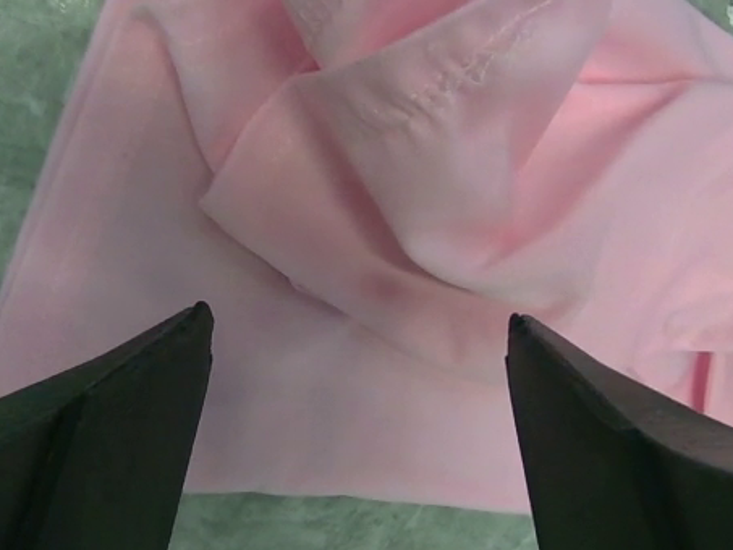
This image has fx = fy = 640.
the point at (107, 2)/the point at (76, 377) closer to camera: The point at (76, 377).
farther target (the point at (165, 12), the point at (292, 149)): The point at (292, 149).
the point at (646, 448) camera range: 0.073 m.
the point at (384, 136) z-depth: 0.158 m.
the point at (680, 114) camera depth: 0.226 m.
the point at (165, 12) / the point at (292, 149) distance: 0.053 m.
